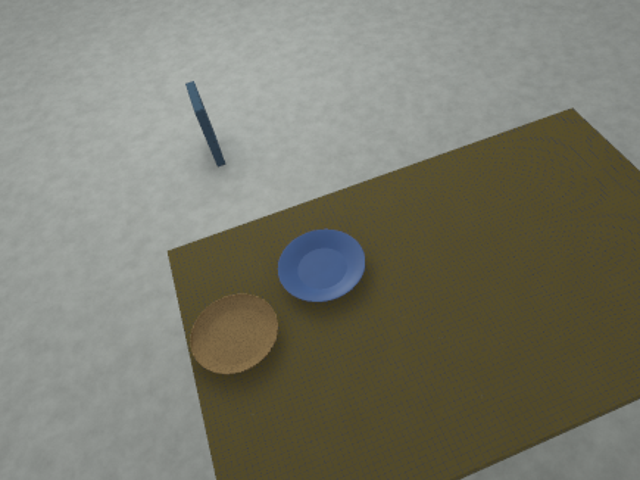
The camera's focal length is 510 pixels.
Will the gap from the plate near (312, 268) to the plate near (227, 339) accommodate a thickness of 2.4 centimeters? Yes
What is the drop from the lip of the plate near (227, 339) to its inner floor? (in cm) 1.8
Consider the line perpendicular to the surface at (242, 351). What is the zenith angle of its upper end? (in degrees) 0
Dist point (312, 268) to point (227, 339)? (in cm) 23.6
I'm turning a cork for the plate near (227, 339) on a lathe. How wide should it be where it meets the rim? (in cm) 17.8
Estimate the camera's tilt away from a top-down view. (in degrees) 39
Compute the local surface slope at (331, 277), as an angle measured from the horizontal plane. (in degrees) 2
